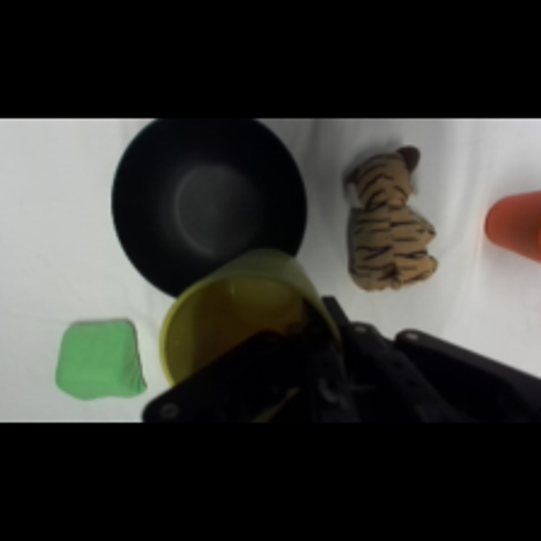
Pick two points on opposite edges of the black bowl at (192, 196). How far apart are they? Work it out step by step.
True span ≈ 16.5 cm
Edge pixels: (117, 225), (293, 164)
Span in pixels = sqrt((293 - 117)^2 + (225 - 164)^2) = 186 px
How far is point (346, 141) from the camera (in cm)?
31.2
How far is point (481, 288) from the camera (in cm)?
35.3
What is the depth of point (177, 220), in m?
0.322
